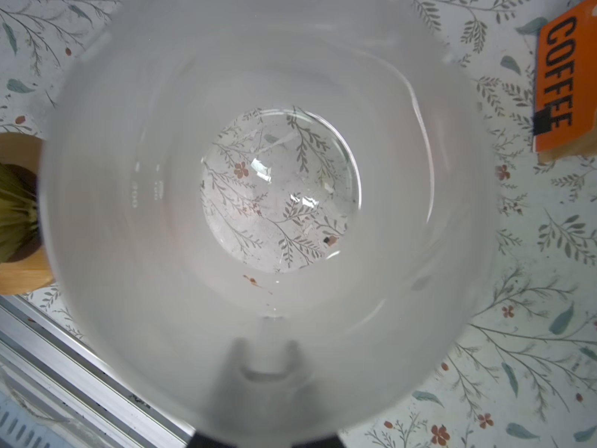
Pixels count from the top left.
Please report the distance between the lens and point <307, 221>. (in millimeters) 253mm
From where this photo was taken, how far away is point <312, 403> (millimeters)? 94mm
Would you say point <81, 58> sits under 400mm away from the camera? Yes
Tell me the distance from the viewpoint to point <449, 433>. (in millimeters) 274mm
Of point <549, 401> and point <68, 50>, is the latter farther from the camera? No
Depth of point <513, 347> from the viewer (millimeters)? 277mm
